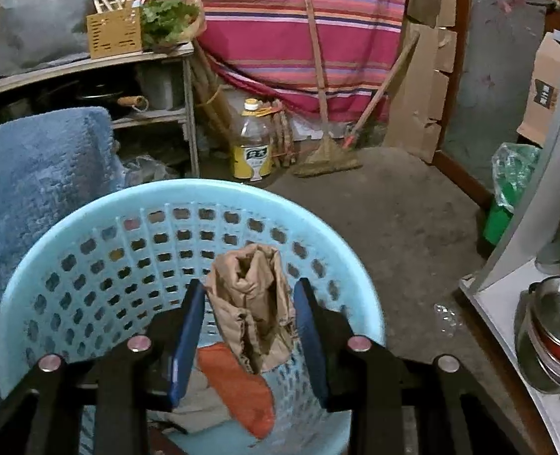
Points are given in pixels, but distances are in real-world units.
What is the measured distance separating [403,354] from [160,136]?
1020 millimetres

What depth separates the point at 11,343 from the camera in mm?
121

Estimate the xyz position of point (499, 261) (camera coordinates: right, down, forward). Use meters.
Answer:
(0.512, 0.088, 0.575)

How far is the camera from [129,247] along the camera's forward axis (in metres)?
0.257

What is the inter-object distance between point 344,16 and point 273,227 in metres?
1.259

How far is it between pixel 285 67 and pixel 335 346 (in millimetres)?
1289

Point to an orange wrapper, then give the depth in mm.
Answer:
(242, 393), 325 mm

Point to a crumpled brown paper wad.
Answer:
(252, 303)

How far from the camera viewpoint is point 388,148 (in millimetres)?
1535

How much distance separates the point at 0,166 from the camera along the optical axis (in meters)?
0.262

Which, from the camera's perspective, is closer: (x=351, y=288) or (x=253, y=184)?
(x=351, y=288)

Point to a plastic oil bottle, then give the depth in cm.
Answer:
(254,148), 105.8 cm

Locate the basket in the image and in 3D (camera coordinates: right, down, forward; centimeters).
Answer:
[58,238], at (-16.8, 1.2, 18.9)

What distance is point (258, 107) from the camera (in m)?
1.013

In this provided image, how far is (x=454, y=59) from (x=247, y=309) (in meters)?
1.512

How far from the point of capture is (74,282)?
0.211m

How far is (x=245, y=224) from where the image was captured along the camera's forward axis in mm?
271

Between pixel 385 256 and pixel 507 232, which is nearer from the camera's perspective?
pixel 507 232

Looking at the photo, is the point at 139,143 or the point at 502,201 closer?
the point at 502,201

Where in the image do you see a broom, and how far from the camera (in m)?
(326, 118), 1.278 m

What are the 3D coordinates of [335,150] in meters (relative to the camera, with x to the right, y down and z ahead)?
(0.250, -0.336, 1.309)

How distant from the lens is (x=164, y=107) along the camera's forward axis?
0.781 m
